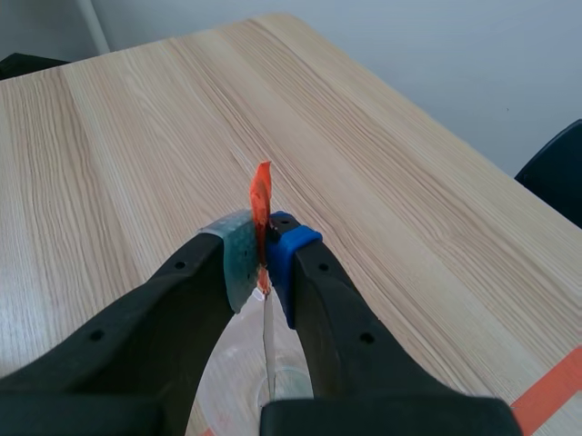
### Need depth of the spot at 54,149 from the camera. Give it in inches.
Approximately 17 inches

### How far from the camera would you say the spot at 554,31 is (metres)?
Approximately 0.68 metres

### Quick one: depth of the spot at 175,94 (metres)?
Approximately 0.50 metres

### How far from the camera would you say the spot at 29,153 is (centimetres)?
Approximately 42 centimetres

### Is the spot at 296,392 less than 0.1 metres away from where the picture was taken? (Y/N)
N

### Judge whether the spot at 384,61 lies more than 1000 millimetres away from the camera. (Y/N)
N

